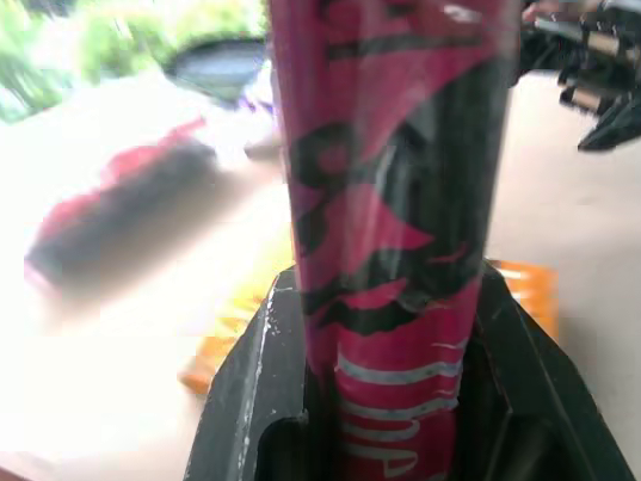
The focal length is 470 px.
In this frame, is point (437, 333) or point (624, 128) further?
point (624, 128)

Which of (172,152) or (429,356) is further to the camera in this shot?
(172,152)

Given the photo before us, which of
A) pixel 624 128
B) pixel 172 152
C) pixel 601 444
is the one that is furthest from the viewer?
pixel 172 152

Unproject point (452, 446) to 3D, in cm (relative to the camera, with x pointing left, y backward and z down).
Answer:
(-1.8, -6.3, 2.8)

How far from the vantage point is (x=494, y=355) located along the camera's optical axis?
0.201ft

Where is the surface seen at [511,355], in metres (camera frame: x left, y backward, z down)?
(-0.025, -0.062, 0.015)

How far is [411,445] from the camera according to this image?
0.06 m

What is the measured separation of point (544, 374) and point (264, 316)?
0.130 feet

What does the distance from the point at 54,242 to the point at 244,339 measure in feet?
1.15

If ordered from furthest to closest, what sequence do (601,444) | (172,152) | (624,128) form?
(172,152) > (624,128) > (601,444)

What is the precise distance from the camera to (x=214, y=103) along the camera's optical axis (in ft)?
1.92

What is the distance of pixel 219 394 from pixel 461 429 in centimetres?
3.3

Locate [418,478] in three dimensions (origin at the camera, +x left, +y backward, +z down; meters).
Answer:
(-0.013, -0.061, 0.031)

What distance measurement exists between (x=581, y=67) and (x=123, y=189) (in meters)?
0.34

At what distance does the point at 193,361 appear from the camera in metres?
0.29

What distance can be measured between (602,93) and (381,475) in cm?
27.7

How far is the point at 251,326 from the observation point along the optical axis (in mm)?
71

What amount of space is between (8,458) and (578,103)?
404 mm

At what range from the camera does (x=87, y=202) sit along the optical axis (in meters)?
0.37

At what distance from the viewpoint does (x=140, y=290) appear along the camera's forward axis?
1.251 ft

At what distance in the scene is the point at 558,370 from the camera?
0.199 feet

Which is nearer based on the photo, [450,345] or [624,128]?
[450,345]

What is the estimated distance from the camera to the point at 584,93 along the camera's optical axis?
0.885 ft
